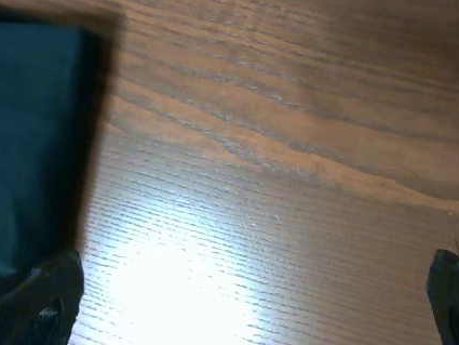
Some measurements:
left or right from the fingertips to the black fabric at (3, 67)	Left
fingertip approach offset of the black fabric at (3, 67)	17.0 centimeters
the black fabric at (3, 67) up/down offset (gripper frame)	2.2 centimeters up
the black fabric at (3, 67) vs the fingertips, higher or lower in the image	Higher
